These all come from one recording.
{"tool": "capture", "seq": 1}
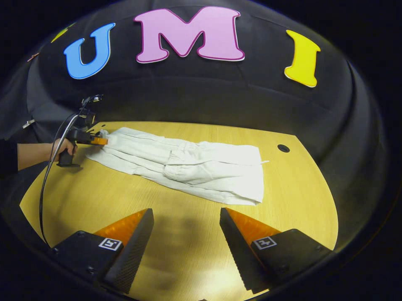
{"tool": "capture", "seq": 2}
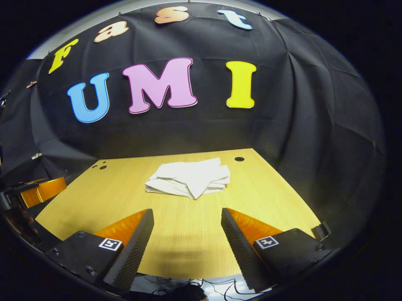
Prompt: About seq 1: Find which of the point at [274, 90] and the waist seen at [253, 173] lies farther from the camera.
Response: The point at [274, 90]

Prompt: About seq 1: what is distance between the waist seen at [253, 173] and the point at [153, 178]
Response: 0.267 meters

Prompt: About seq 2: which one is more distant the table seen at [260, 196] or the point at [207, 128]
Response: The point at [207, 128]

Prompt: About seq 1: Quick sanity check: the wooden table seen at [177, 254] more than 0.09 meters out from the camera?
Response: Yes

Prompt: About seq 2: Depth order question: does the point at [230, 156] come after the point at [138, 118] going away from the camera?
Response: Yes

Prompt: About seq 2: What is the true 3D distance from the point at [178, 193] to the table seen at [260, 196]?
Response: 0.315 meters

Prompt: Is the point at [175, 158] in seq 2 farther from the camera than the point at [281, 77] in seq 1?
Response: Yes

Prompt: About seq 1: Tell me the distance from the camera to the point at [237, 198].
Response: 0.293 meters

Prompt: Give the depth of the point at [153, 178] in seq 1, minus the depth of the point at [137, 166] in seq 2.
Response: -0.358 meters

